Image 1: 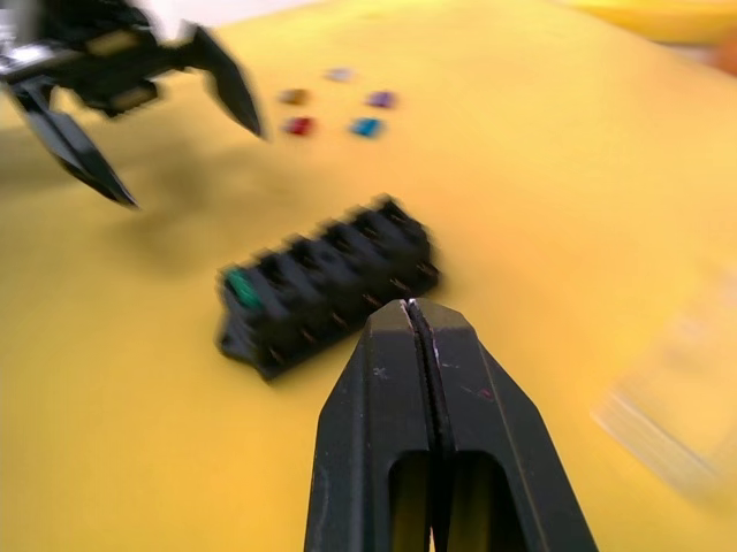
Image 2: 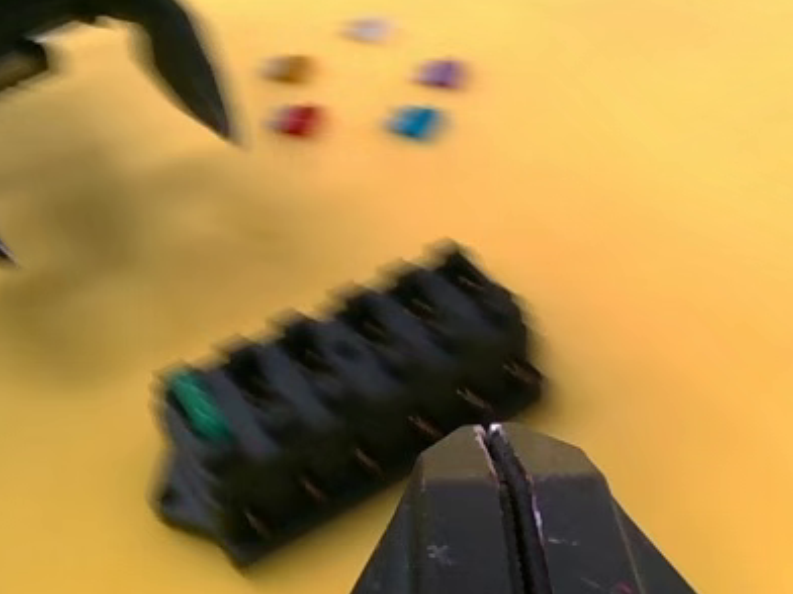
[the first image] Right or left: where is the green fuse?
Left.
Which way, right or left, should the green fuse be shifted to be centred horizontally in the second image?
Right.
